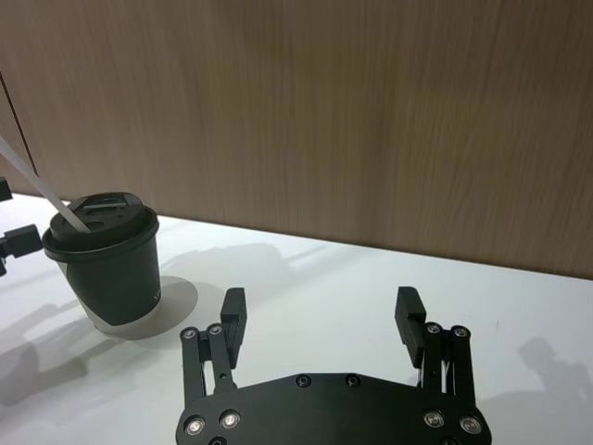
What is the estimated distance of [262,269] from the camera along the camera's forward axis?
410 mm

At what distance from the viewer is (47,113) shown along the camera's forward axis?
513 mm

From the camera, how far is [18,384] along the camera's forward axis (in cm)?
27.9

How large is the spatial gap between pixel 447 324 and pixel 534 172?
0.17 metres

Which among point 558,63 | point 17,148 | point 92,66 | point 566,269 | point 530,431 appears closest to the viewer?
point 530,431

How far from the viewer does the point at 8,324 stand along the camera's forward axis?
1.102ft

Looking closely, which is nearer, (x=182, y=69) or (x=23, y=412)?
(x=23, y=412)

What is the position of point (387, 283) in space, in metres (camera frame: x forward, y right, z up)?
(0.384, 0.094, -0.064)

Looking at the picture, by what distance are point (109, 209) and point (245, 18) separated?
234 millimetres

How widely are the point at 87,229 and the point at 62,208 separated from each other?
0.02 m

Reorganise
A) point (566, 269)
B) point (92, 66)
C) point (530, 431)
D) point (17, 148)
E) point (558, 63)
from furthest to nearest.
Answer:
1. point (17, 148)
2. point (92, 66)
3. point (566, 269)
4. point (558, 63)
5. point (530, 431)

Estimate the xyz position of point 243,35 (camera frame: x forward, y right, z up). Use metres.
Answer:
(0.381, -0.058, 0.197)

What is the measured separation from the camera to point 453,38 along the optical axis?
32.3cm

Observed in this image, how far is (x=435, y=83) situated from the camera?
1.133 feet

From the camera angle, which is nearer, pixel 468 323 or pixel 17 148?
pixel 468 323

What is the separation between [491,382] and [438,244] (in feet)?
0.57

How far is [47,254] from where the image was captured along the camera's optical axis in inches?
10.86

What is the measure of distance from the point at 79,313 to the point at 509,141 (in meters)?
0.45

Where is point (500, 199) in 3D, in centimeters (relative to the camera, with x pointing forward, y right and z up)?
(37.7, 21.1, 2.4)

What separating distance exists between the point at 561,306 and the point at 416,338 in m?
0.29

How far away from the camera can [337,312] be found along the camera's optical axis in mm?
347

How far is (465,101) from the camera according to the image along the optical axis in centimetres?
34.4

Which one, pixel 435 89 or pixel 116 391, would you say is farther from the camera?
pixel 435 89
